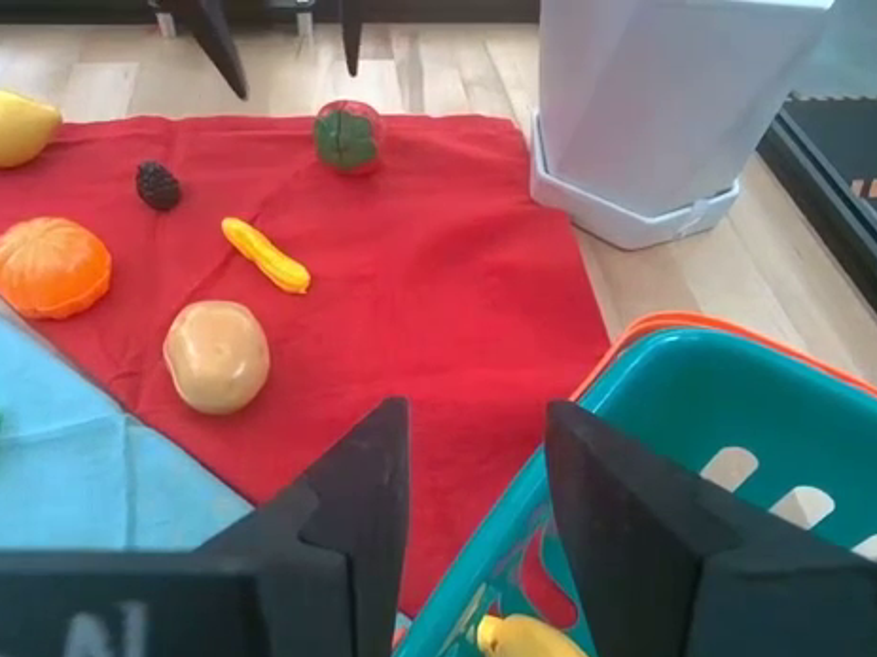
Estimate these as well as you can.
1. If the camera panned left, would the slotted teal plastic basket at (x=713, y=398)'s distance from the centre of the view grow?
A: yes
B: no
A
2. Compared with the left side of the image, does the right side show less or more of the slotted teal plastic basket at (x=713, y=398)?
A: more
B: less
A
